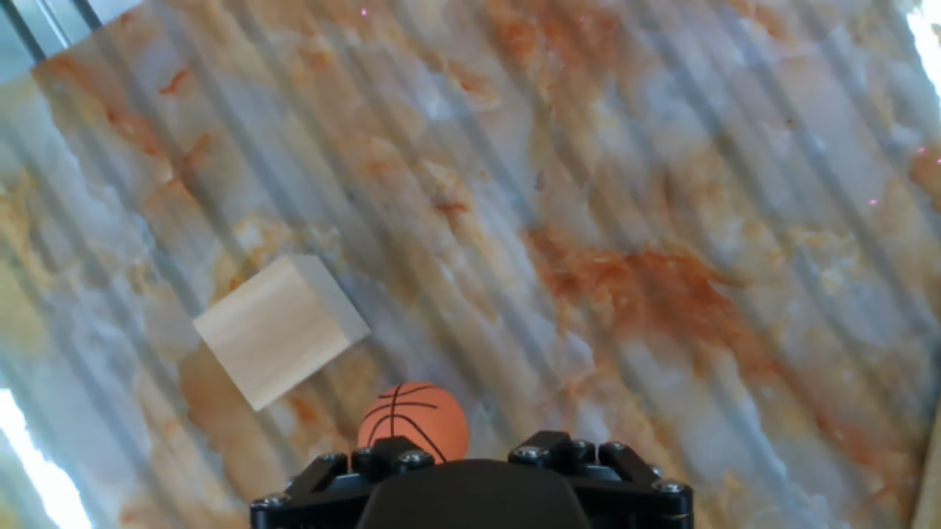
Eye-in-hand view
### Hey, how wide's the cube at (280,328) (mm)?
75 mm

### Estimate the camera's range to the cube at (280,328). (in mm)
345 mm

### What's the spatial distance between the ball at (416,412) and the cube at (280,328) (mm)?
84 mm

